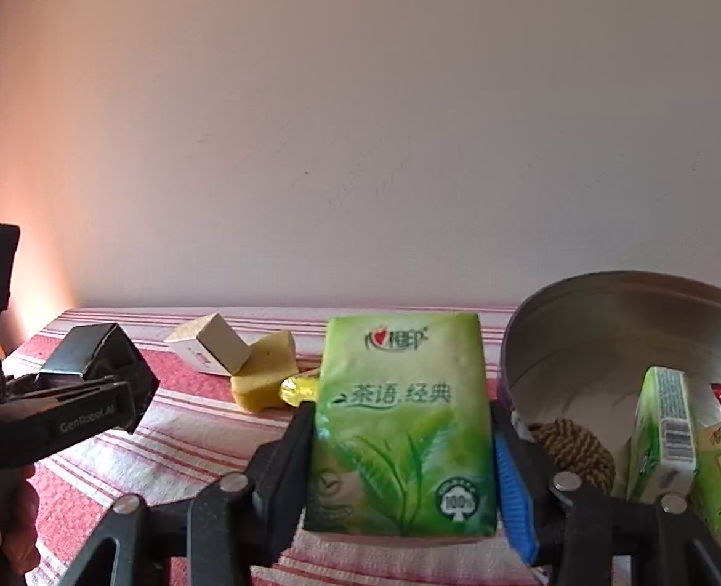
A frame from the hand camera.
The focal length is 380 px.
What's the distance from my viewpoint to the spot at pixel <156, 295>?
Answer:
46.8 cm
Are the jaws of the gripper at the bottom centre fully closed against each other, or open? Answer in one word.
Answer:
Open
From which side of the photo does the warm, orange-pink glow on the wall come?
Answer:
The left side
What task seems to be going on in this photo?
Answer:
Picking up and moving a green tissue pack
